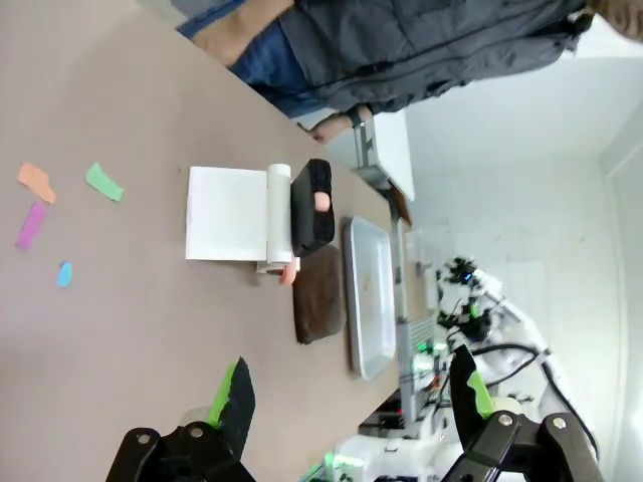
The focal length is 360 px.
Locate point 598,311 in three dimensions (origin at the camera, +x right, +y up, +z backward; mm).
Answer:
(2794, -659, -2897)

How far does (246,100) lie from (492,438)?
513 mm

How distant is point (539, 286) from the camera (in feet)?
10.771

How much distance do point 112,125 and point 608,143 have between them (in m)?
3.963

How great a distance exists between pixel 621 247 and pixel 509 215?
129.5 centimetres

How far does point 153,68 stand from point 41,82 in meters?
0.139

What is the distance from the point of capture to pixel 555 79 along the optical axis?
7.095 ft

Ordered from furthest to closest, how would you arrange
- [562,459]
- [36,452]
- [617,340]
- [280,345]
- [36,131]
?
[617,340] → [280,345] → [36,131] → [36,452] → [562,459]

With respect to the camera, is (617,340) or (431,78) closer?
(431,78)

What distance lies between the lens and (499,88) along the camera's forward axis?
8.104 ft

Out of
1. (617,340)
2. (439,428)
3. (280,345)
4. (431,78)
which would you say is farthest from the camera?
(617,340)

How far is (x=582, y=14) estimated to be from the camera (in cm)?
46.0

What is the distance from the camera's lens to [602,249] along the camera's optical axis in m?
2.956

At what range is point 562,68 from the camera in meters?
2.026

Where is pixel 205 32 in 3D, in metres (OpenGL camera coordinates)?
(-0.186, 0.342, -0.494)

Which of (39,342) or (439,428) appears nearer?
(39,342)

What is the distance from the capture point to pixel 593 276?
2.979 meters

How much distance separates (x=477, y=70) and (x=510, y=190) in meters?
3.422

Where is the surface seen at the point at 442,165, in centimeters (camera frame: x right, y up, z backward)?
(132.1, 88.9, -377.7)

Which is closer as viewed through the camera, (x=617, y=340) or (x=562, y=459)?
(x=562, y=459)

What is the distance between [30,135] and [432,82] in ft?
2.115

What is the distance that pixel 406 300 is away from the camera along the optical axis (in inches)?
79.77

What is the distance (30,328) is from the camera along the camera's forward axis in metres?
0.200
